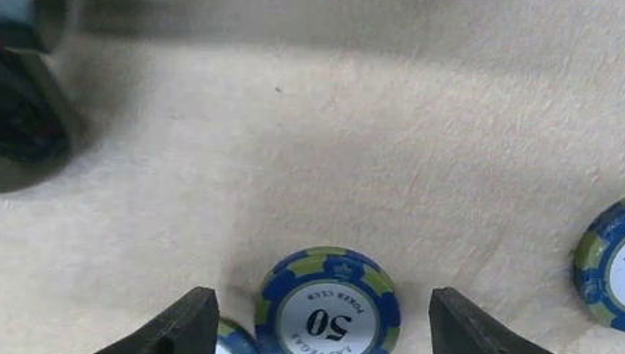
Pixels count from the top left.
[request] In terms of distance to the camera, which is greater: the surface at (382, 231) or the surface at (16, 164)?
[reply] surface at (382, 231)
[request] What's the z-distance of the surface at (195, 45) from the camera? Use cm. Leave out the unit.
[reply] 14.1
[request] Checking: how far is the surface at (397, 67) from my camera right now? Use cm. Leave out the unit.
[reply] 14.1
